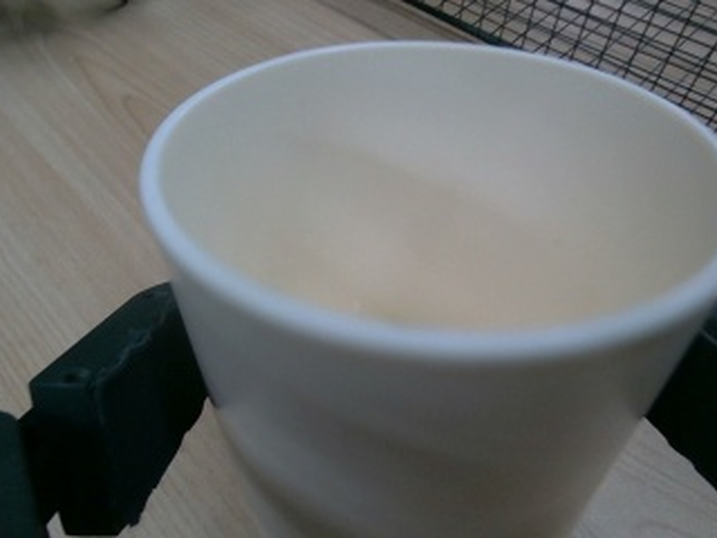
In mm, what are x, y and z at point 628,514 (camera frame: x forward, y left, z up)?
(124, -71, -64)

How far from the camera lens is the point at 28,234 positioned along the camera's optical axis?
0.626ft

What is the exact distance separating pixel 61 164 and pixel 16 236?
0.132 feet

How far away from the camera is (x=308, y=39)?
0.867 feet

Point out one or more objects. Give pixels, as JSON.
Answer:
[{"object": "cup", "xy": [440, 225]}]

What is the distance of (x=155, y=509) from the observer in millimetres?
130

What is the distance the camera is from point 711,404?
69mm

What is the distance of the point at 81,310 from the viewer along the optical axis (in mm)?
169

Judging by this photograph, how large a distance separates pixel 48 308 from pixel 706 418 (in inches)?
7.38

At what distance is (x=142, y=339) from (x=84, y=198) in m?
0.158

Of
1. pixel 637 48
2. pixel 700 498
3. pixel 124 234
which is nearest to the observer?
pixel 700 498

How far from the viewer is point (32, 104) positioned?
0.240 m

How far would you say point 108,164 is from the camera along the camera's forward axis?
21.2 centimetres

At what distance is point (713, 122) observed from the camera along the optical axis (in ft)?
0.691

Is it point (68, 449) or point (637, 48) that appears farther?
point (637, 48)

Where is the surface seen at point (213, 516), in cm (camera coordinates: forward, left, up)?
(12.8, 3.8, -6.5)

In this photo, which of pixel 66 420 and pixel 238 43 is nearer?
pixel 66 420
